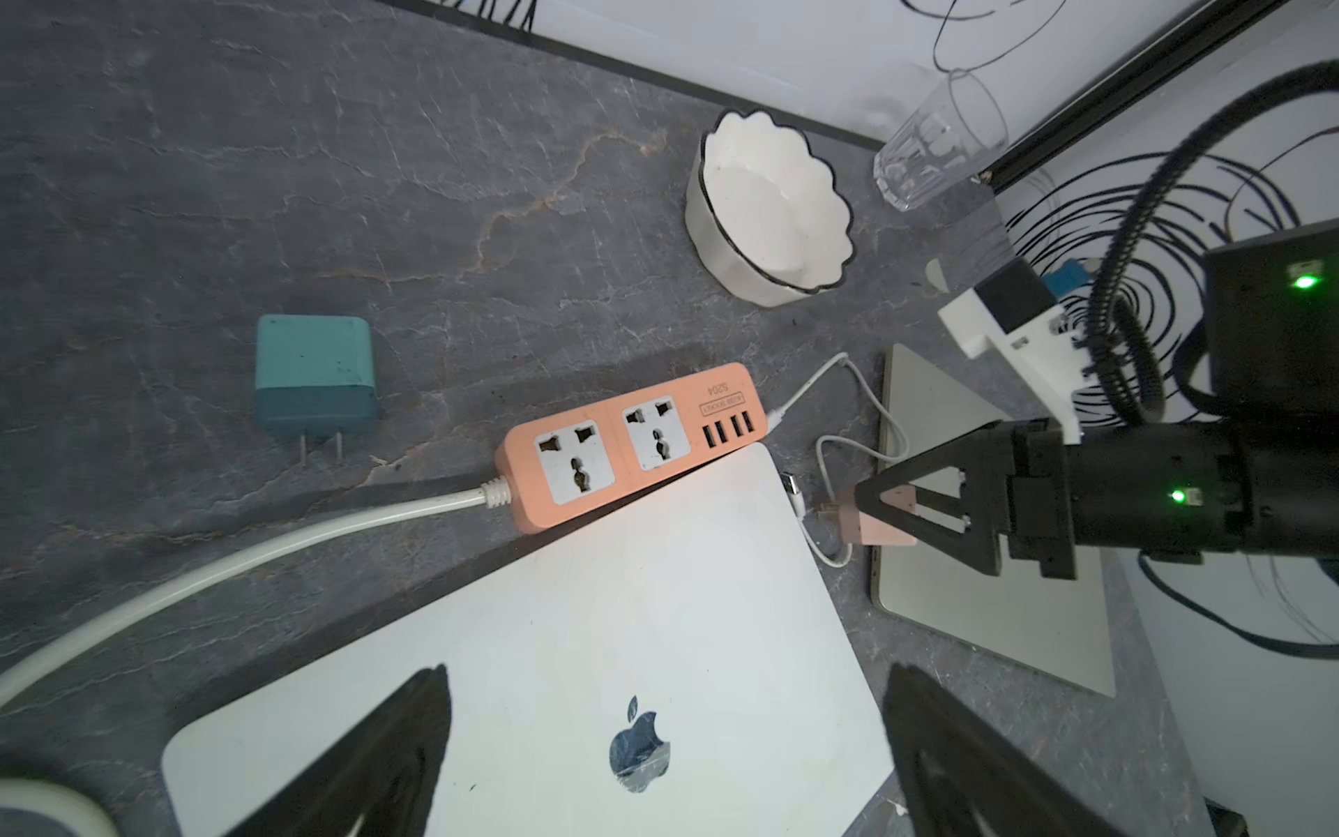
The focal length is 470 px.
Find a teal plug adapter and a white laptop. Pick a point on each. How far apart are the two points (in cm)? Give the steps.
Teal plug adapter: at (314, 353), depth ≈ 20.0 cm
White laptop: at (671, 608), depth ≈ 25.6 cm
Offset across the image ≈ 19.7 cm
Depth offset = 25.6 - 20.0 = 5.6 cm
Distance = √(offset across the image² + depth offset²) = √(19.7² + 5.6²) = 20.5 cm
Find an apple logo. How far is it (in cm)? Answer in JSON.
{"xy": [639, 754], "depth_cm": 23.0}
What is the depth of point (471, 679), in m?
0.21
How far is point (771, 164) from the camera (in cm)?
37.7
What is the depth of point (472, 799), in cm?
19.6
